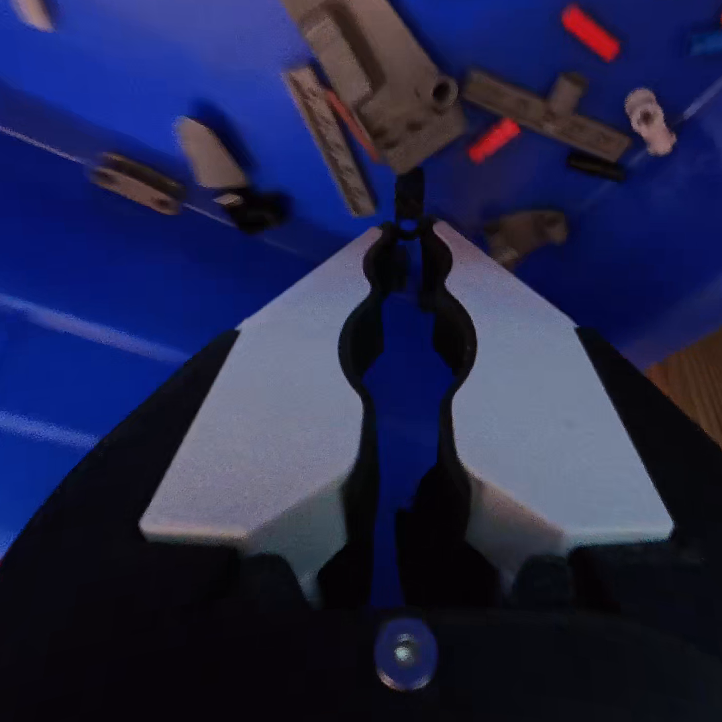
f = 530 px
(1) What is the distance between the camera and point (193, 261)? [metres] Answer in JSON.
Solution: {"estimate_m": 0.164}
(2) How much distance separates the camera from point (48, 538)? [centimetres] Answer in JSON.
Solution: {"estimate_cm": 7.0}
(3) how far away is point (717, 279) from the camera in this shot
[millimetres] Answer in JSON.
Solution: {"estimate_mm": 110}
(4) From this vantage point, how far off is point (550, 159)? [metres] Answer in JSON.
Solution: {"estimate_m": 0.140}
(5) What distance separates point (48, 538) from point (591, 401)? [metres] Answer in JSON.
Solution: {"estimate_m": 0.073}
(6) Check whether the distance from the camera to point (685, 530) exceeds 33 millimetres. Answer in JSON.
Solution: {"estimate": true}
